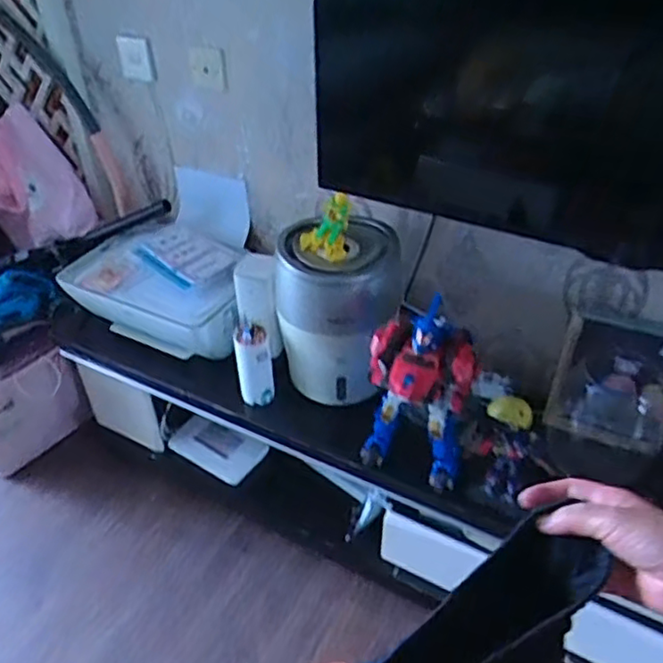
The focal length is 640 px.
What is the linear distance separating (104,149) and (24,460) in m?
0.80

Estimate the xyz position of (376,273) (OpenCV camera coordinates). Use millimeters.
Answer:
(72, -93, 1058)

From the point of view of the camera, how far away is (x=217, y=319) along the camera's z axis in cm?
127.2

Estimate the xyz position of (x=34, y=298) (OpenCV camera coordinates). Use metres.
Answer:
(-0.734, -0.080, 1.574)

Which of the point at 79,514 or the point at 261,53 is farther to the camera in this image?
the point at 79,514

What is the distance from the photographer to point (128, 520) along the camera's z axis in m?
1.50

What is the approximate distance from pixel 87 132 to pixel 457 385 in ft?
3.53

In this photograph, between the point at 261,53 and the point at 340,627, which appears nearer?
the point at 261,53

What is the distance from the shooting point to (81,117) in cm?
150.8

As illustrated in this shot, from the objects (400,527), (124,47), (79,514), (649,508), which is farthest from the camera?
(79,514)

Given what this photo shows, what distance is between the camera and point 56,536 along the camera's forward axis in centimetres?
150.6

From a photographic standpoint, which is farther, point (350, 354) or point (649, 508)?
point (350, 354)

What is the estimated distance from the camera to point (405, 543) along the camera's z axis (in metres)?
1.25

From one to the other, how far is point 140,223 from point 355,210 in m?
0.58

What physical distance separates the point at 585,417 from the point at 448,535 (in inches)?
12.88

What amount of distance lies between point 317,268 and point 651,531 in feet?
2.42

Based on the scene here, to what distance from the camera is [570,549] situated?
1.467 ft

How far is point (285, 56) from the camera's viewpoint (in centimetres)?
114.6

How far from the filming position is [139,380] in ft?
4.47

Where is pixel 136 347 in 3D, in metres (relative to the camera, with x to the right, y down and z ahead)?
(-0.427, 0.036, 1.391)

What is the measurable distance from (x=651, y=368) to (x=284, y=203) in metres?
0.76

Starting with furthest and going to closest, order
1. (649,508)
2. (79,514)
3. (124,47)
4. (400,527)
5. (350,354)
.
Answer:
(79,514) → (124,47) → (400,527) → (350,354) → (649,508)

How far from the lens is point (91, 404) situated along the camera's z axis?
1.61 m
